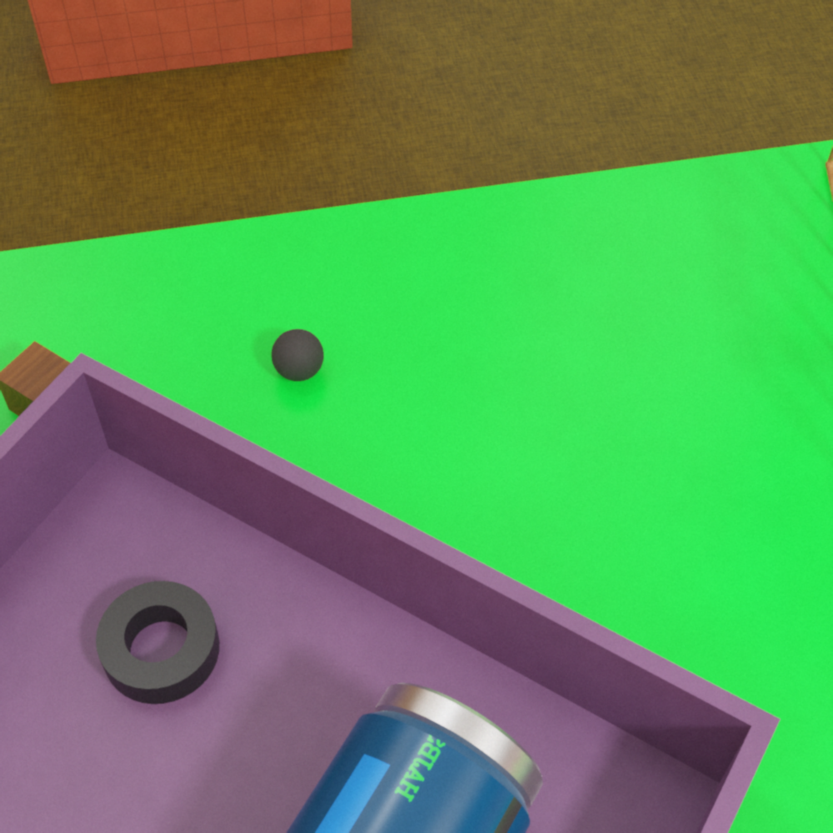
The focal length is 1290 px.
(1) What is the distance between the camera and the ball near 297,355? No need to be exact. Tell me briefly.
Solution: 75 cm.
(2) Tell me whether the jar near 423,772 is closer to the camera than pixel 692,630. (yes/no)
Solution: yes
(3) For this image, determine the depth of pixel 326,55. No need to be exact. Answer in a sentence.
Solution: That's 225 cm.
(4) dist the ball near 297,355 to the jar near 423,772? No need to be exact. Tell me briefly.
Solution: Best guess: 30 cm.
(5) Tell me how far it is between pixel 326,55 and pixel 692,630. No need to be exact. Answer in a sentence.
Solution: The distance is about 176 cm.
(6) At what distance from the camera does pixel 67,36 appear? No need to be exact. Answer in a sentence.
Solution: That's 213 cm.
